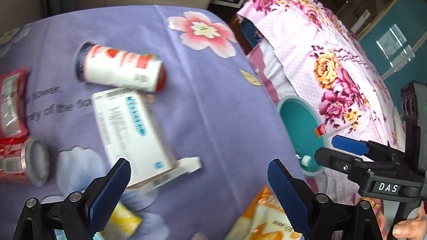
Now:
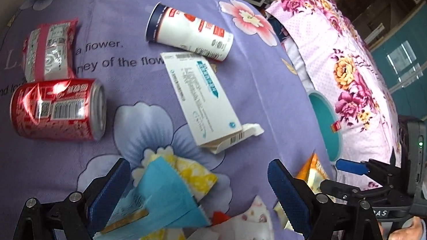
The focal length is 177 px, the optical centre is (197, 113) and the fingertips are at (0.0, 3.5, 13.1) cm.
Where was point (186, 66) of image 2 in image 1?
[114, 105]
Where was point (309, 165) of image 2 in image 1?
[257, 202]
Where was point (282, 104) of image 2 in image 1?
[237, 125]
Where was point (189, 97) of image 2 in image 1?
[114, 139]
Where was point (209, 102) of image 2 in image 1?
[135, 142]
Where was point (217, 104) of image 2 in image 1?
[143, 143]
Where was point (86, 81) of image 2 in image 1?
[22, 139]
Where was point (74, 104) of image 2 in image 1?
[16, 161]
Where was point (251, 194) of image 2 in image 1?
[191, 230]
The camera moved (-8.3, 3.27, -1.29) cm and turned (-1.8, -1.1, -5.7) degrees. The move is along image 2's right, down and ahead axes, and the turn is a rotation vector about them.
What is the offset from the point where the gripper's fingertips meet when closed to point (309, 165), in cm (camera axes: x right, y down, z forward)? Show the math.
Same point in image 1: (257, 202)
Lens distortion: too large to triangulate
Depth by eye ≈ 18.9 cm
Right of the camera ≈ 14.4 cm
Down from the camera ≈ 6.7 cm
From the fingertips = (right, down, depth) - fingertips = (14.4, 6.7, 18.9) - (0.0, 3.5, 13.1) = (14.4, 3.2, 5.8) cm
Would the fingertips close on that exact spot? no
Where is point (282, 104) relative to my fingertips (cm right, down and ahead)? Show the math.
Same point in image 1: (237, 125)
Lens distortion: too large to triangulate
Depth by eye ≈ 28.0 cm
Right of the camera ≈ 14.5 cm
Down from the camera ≈ -1.5 cm
From the fingertips = (right, down, depth) - fingertips = (14.5, -1.5, 28.0) - (0.0, 3.5, 13.1) = (14.5, -5.0, 14.9) cm
Would the fingertips close on that exact spot? no
